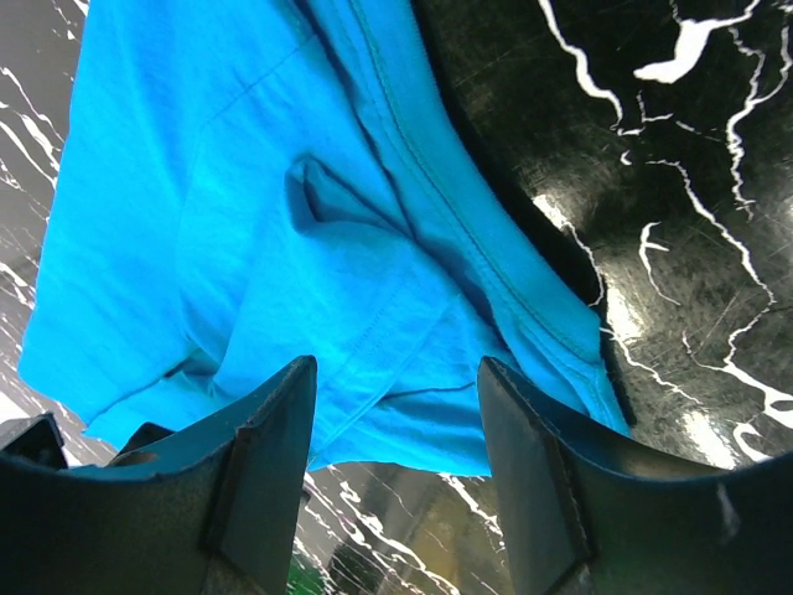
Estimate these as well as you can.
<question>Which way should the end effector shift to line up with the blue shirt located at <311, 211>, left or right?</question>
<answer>Left.</answer>
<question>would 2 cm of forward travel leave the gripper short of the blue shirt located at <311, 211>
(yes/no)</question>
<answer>Yes.</answer>
